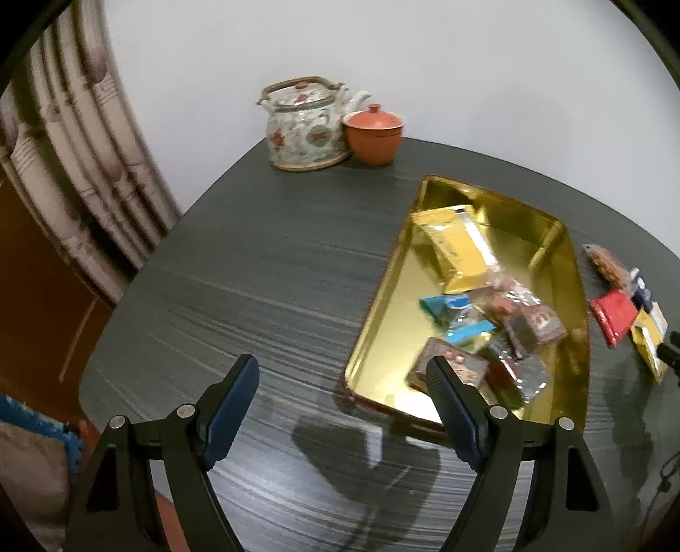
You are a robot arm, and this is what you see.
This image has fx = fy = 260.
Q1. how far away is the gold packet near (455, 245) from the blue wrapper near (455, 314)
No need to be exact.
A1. ~3 inches

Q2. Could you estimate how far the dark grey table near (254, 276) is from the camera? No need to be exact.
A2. ~10 inches

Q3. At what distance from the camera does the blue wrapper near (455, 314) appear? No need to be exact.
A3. ~7 inches

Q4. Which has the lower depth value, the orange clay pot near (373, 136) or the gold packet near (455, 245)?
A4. the gold packet

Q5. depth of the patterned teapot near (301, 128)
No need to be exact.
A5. ~12 inches

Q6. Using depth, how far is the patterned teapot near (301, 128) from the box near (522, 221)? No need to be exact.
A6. ~12 inches

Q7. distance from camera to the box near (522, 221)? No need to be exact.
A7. ~9 inches

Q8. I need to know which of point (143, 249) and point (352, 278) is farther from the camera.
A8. point (143, 249)

